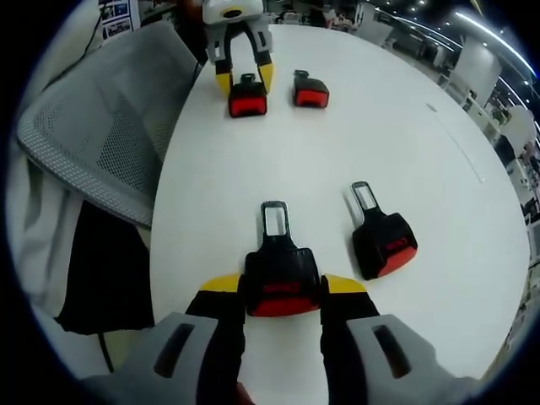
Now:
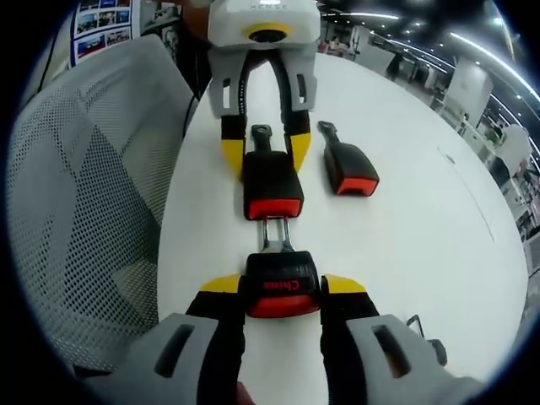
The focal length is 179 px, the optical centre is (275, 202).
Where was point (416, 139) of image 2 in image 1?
[393, 90]
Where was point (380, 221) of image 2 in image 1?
[334, 128]
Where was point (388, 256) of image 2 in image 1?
[339, 148]
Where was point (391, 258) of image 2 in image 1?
[342, 150]
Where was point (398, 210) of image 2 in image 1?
[355, 125]
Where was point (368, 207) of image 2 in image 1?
[324, 120]
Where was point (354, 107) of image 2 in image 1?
[332, 65]
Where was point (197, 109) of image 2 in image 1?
[201, 71]
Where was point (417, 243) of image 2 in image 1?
[373, 147]
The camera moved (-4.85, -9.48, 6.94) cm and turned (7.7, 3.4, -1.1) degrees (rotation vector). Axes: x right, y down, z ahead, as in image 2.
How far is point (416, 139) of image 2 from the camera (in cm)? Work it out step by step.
Same point in image 1: (393, 90)
Lens distortion: too large to triangulate
Depth by eye: about 33.0 cm
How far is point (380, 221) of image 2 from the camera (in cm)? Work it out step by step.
Same point in image 1: (334, 128)
Lens distortion: too large to triangulate
Depth by eye: about 18.1 cm
